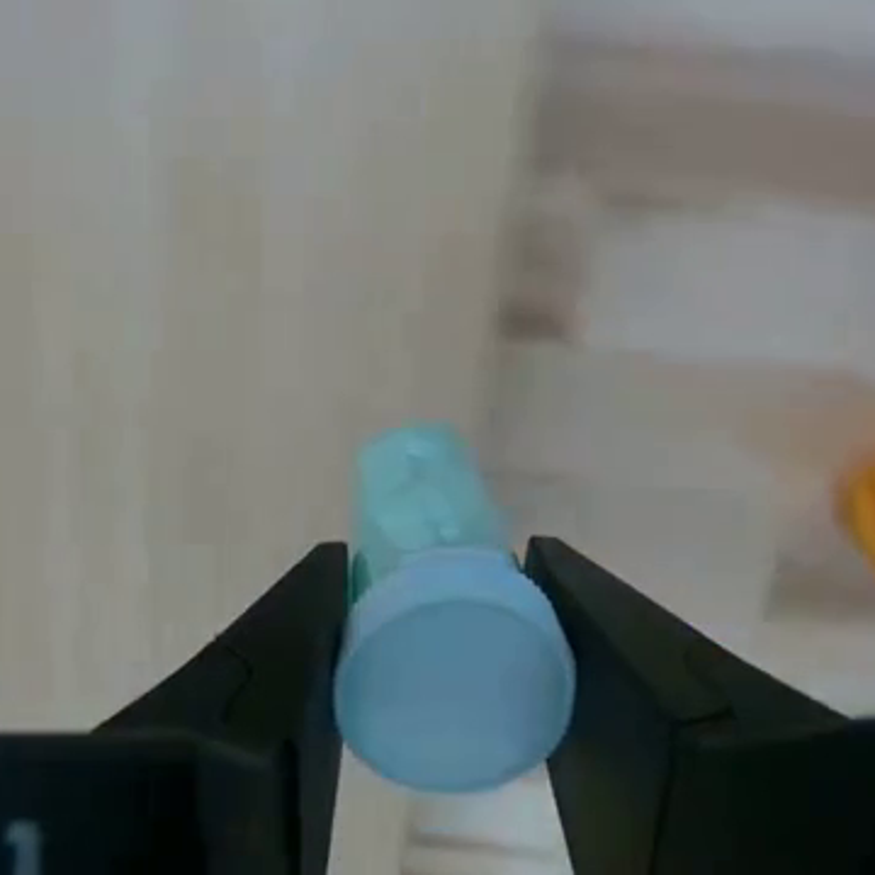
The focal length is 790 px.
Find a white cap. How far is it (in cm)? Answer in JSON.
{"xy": [453, 693], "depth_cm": 8.1}
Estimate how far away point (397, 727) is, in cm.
8.2
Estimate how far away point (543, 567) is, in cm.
9.5
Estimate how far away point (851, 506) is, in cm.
23.8
